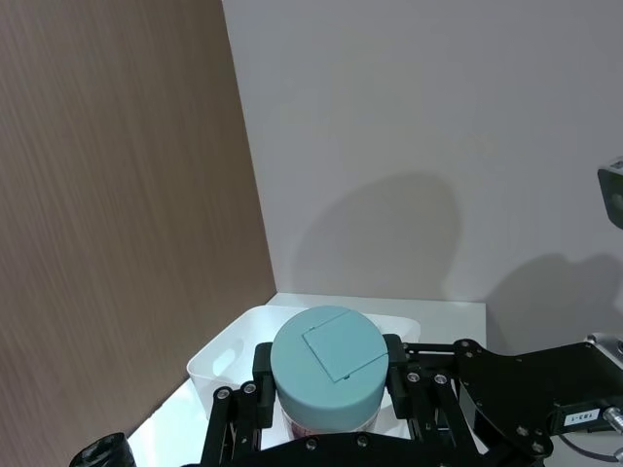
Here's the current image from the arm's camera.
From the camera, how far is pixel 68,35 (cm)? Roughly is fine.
49 cm

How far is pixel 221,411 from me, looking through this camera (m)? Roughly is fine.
0.15 m

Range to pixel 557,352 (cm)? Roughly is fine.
25 cm

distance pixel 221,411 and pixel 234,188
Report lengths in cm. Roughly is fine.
69 cm

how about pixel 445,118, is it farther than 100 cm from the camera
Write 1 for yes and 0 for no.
0

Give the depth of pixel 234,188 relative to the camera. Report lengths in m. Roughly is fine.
0.82 m

